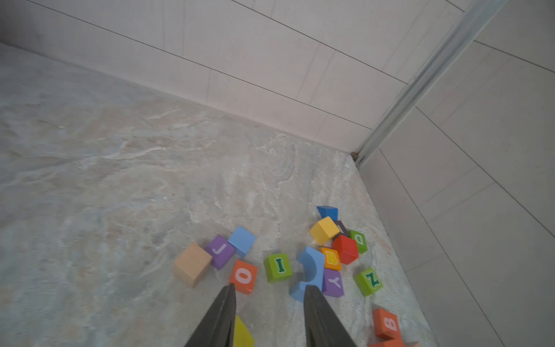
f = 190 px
Moving the plain yellow cube near 324,229 so it sits at the block near 191,264: farther from the camera, or closer to the camera? Answer: closer
Compared to the plain yellow cube near 324,229, is the block near 191,264 more to the left or to the right in this photo? Answer: left
Does the plain yellow cube near 324,229 have a width smaller than 2.7 cm? (Y/N) Answer: N
